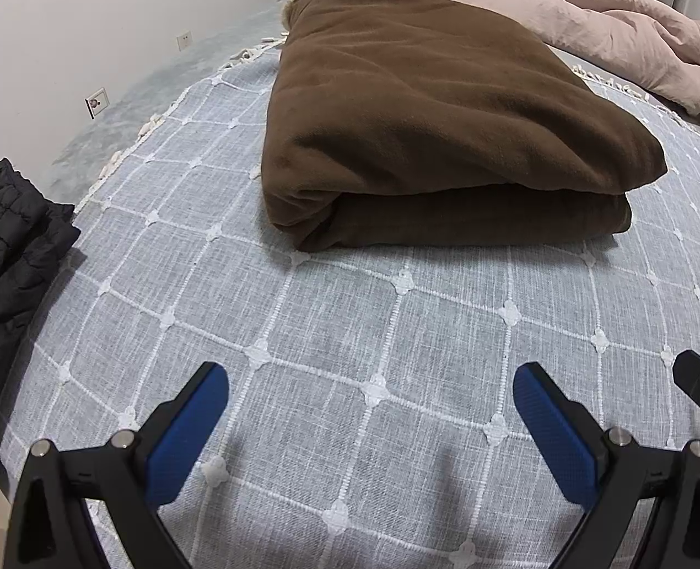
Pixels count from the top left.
> Is point <210, 404> further away from the camera than the brown fleece garment at <437, 133>?
No
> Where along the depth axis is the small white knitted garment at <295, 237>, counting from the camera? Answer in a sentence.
This image doesn't seem to have a small white knitted garment in it.
> please estimate depth for the grey bedspread at <382, 342>
Tell me briefly.
Looks like 0.179 m.
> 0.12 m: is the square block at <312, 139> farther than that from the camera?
I can't find the square block in this picture.
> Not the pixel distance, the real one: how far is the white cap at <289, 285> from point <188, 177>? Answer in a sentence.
I can't answer that: there isn't a white cap in the photo.
